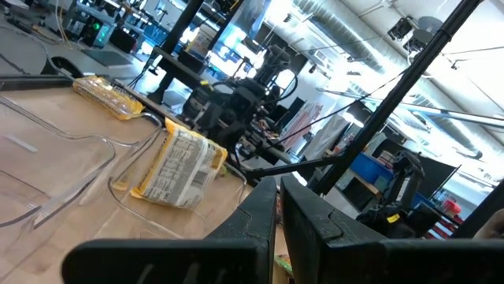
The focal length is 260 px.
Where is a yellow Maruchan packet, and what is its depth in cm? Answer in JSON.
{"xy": [105, 94], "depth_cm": 60.1}
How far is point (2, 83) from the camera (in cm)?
40.5
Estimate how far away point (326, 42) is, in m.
4.871
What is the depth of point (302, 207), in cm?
7.4
